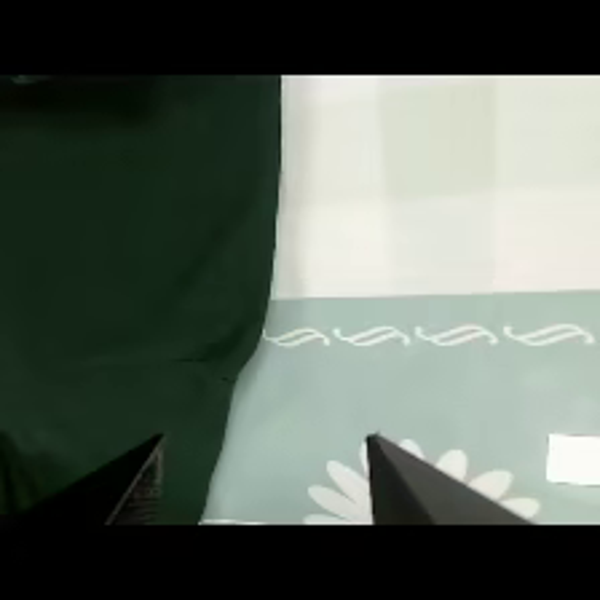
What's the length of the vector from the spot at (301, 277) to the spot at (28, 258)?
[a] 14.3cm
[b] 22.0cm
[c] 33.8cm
a
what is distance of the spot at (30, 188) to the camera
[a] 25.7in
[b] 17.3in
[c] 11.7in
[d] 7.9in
c
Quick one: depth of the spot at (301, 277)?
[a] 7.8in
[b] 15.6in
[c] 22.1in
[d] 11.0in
d
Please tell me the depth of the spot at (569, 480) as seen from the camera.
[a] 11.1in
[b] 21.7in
a
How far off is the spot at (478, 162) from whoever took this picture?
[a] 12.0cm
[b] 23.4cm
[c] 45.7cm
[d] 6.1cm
b
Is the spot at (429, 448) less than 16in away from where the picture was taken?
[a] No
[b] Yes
b
